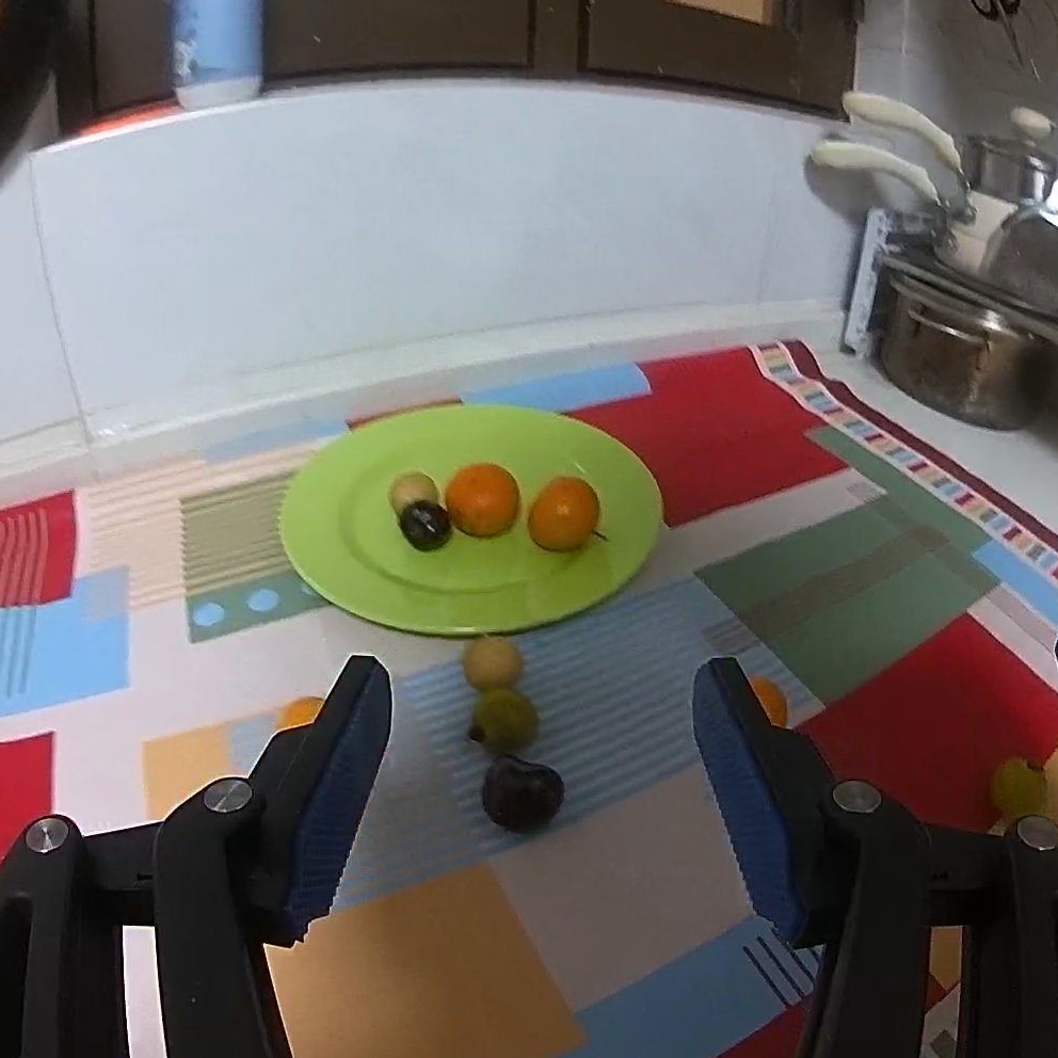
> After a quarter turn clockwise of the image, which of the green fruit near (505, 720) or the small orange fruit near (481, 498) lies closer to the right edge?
The small orange fruit.
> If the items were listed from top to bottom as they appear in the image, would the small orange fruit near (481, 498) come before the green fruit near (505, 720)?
Yes.
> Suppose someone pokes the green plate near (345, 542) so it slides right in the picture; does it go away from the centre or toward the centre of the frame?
Toward the centre.
